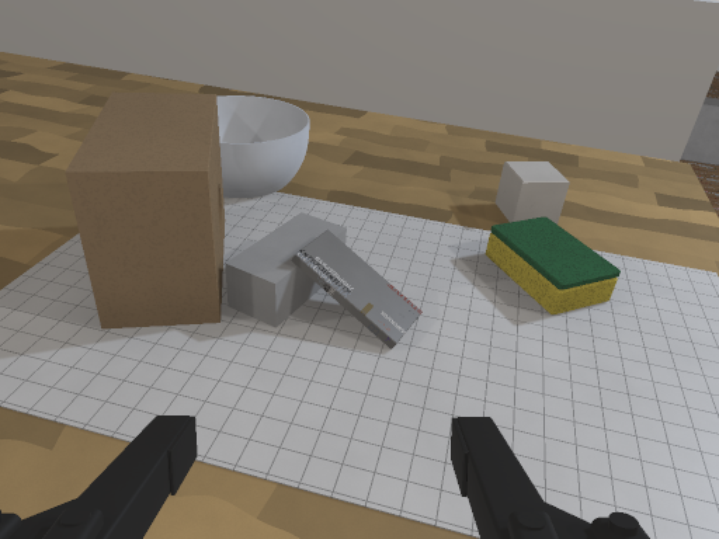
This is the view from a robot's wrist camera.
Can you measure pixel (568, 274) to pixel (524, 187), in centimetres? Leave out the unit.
12.4

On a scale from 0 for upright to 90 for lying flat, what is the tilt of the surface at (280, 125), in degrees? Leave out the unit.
10

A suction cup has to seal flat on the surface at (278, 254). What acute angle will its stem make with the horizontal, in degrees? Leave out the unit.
90

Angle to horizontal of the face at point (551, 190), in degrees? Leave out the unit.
89

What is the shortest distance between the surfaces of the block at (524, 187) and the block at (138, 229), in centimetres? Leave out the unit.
26.0

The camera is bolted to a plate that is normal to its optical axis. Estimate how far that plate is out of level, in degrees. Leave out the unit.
56

